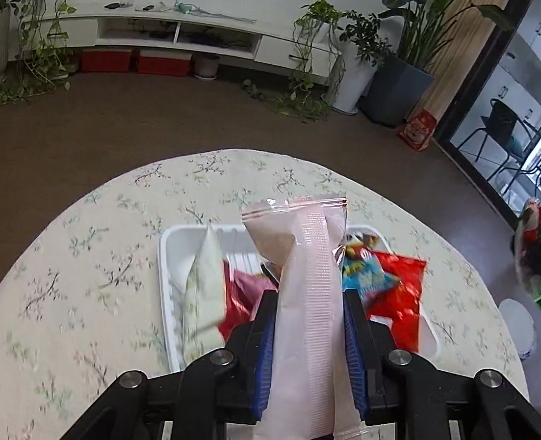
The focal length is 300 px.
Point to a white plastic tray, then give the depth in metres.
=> 170,270, 0.26 m
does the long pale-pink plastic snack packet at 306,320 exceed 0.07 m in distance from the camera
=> yes
